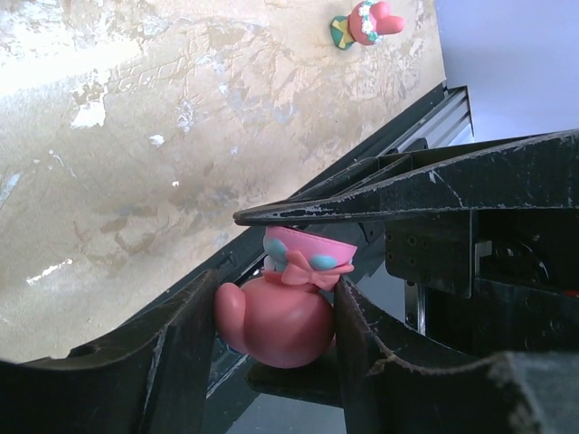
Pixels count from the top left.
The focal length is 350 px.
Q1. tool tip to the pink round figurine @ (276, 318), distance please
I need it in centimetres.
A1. I'd put it at 2.8 cm.

